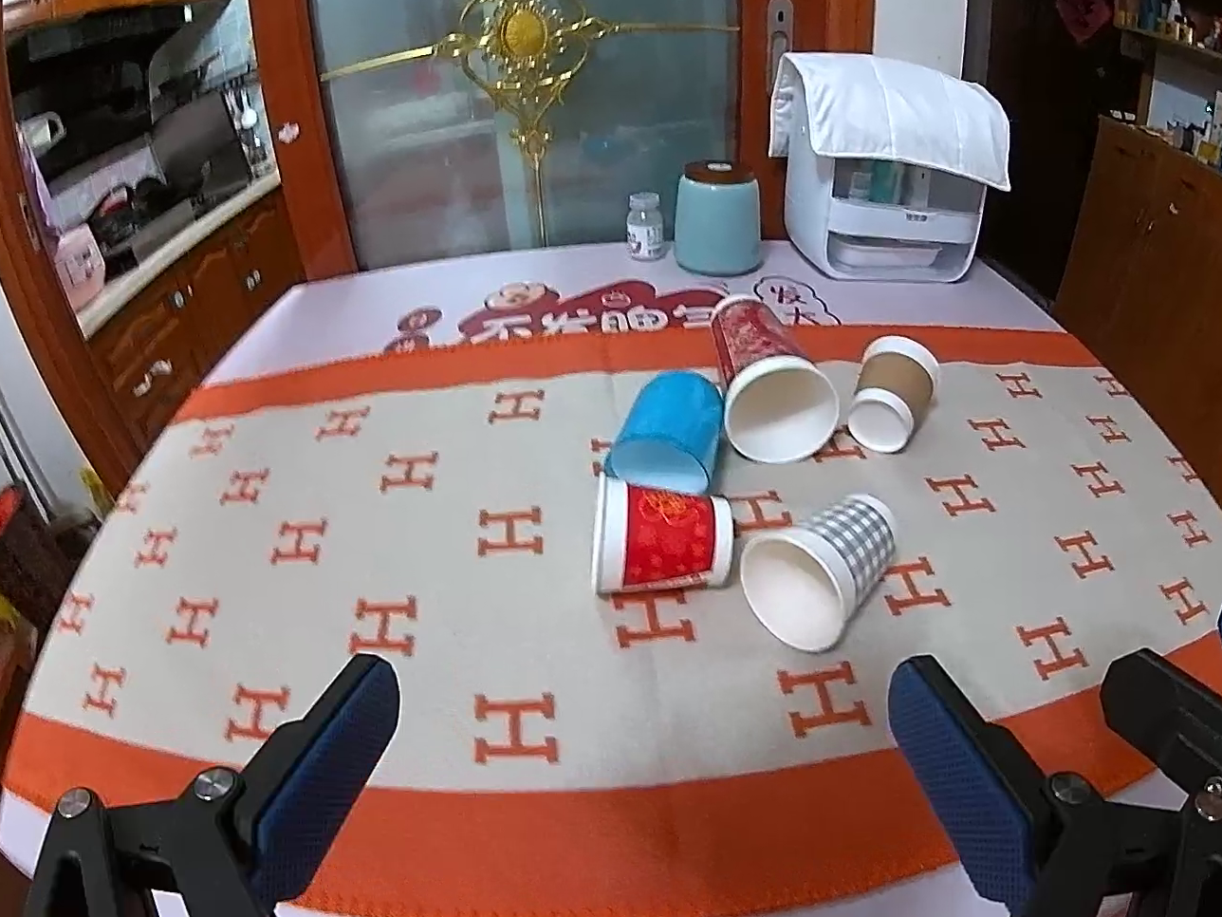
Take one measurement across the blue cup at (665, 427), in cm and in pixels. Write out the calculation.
Physical size ≈ 7.1 cm
Edges: (623, 421), (722, 437)
Size in the image = √((722 − 623)² + (437 − 421)²) = 100 px
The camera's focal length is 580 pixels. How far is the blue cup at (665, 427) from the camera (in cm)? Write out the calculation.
Distance from the camera = focal length × physical size / size in the image = 580 × 7.1 / 100 = 41.2 cm
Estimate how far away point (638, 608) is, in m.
0.355
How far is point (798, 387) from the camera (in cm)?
41.4
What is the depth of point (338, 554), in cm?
39.1
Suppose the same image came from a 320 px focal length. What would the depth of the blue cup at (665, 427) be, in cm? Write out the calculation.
Distance from the camera = focal length × physical size / size in the image = 320 × 7.1 / 100 = 22.7 cm
